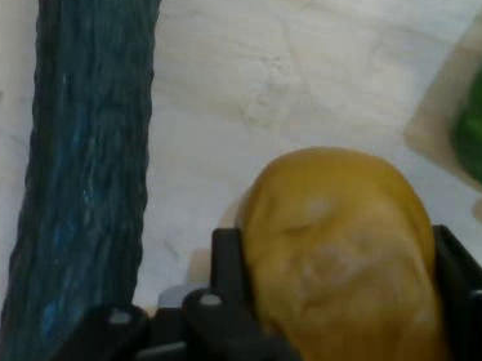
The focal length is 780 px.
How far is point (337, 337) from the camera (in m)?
0.153
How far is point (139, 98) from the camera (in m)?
0.226
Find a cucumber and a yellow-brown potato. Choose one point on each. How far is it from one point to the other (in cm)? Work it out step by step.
Cucumber: at (90, 121), depth ~ 21.5 cm
Yellow-brown potato: at (342, 258), depth ~ 15.8 cm
Offset across the image ~ 6.5 cm
Depth offset = 21.5 - 15.8 = 5.7 cm
Straight-line distance = sqrt(offset across the image**2 + depth offset**2) = sqrt(6.5**2 + 5.7**2) = 8.6 cm
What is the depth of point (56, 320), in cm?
19.9
